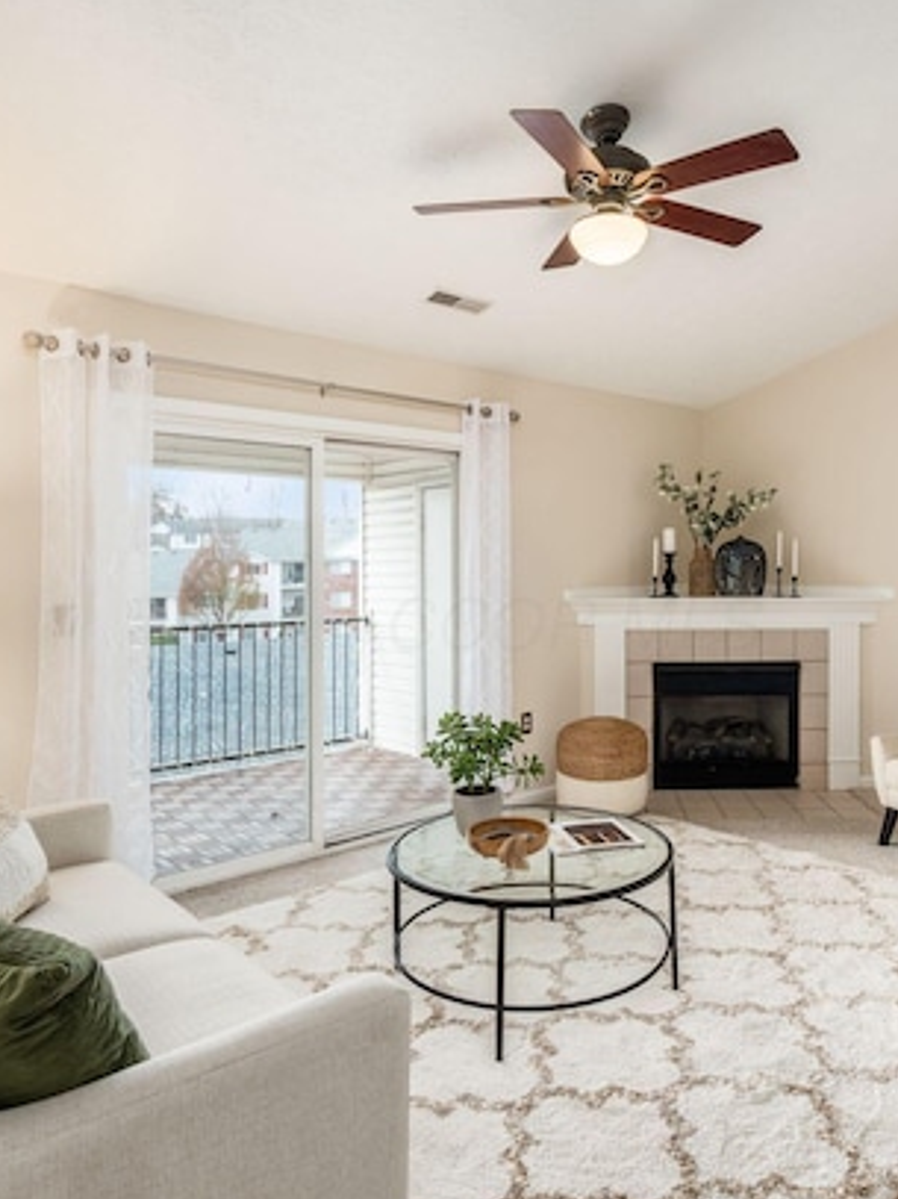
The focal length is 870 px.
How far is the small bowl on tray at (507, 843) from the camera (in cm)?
277.1
